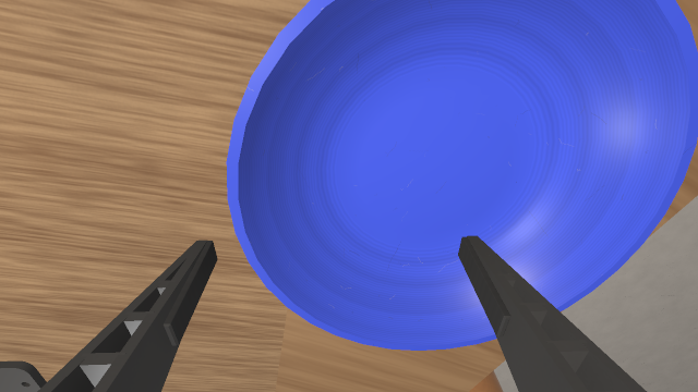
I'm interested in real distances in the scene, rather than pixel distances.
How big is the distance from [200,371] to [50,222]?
0.339 ft

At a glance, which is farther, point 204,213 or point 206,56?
point 204,213

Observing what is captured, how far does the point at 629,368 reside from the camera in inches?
52.59

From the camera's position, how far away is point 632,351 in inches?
50.30

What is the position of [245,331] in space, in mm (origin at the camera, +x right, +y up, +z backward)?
(-51, -67, -162)

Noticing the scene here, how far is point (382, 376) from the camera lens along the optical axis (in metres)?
0.187

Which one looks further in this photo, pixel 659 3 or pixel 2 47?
pixel 2 47

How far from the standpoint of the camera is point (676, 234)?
99.5 cm

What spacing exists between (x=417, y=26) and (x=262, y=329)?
146mm

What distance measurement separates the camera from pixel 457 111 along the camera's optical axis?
0.109 metres

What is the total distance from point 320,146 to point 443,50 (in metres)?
0.047

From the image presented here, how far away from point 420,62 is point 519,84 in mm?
33

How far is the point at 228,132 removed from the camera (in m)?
0.112

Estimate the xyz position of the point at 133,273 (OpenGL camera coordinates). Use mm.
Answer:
(-92, -33, -140)

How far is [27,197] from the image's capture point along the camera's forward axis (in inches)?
4.74

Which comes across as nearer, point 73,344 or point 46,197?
point 46,197

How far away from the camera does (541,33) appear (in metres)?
0.090
